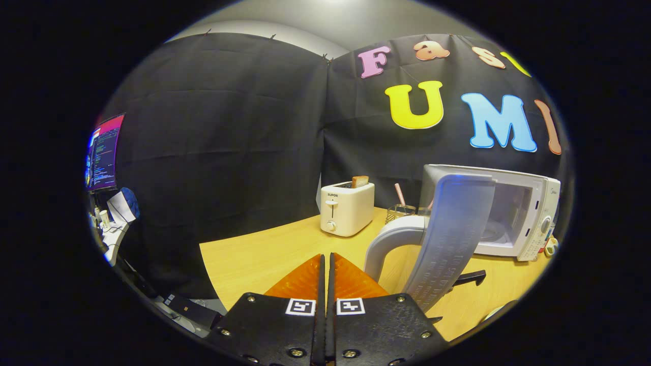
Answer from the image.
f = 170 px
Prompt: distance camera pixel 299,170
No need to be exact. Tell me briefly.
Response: 0.93 metres.

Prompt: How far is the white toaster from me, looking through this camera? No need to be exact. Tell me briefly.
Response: 0.46 metres, roughly.

